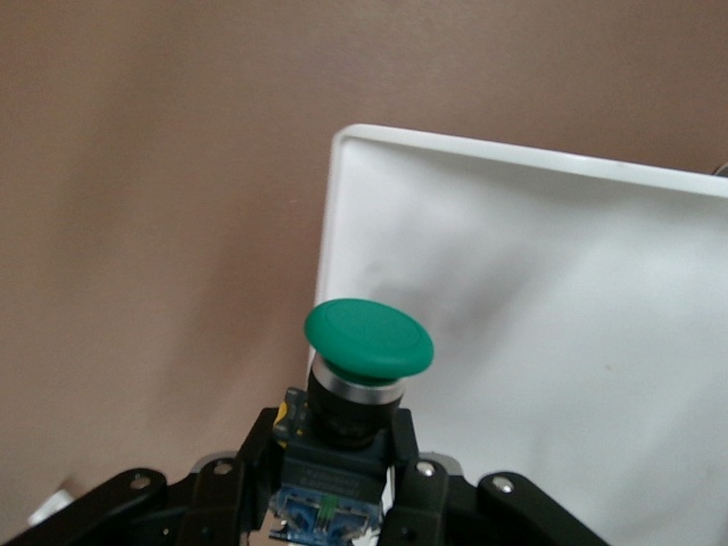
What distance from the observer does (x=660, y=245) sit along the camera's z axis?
0.696 feet

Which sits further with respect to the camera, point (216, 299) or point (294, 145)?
point (216, 299)

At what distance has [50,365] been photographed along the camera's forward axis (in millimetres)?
316

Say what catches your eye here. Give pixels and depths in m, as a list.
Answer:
- green-capped button [371, 338]: 0.128 m

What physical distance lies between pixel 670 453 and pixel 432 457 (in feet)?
0.67

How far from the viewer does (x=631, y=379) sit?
0.782 ft

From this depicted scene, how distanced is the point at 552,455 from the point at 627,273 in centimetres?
11.7

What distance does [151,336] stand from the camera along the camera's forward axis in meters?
0.30

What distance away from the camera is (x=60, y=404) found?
32.6 centimetres

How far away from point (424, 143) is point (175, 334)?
20.7 centimetres

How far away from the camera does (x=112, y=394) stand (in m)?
0.32

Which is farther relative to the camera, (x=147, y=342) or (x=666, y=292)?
(x=147, y=342)

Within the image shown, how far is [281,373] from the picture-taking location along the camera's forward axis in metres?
0.30

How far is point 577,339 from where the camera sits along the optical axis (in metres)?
0.24

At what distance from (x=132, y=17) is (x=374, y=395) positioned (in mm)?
245

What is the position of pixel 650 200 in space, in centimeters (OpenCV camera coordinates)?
(13.2, -3.4, 20.3)

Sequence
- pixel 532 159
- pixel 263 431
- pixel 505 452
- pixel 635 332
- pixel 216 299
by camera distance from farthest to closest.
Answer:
pixel 216 299
pixel 505 452
pixel 635 332
pixel 532 159
pixel 263 431

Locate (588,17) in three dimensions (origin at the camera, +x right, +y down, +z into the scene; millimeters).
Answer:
(111, -129, 218)
